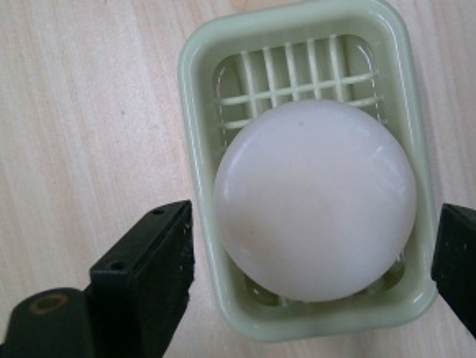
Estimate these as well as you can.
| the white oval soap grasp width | 6.3 cm |
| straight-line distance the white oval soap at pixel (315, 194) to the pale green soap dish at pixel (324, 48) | 6.6 cm |
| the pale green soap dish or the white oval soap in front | The white oval soap |
